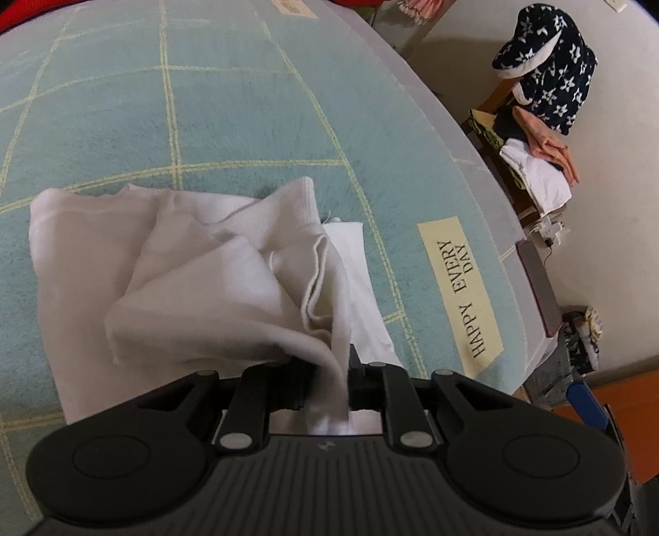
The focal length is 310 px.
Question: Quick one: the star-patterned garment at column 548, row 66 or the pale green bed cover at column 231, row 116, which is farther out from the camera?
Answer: the star-patterned garment

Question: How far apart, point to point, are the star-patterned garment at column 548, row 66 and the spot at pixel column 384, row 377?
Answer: 106.6 cm

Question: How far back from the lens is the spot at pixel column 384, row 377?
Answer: 9.4 cm

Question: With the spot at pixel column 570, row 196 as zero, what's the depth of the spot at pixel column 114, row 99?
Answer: -52.3 cm

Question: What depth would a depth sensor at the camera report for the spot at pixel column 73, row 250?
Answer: 14.5 cm

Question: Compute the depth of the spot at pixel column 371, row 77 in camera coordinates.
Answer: 38.6 cm

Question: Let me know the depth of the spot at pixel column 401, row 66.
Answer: 46.9 cm

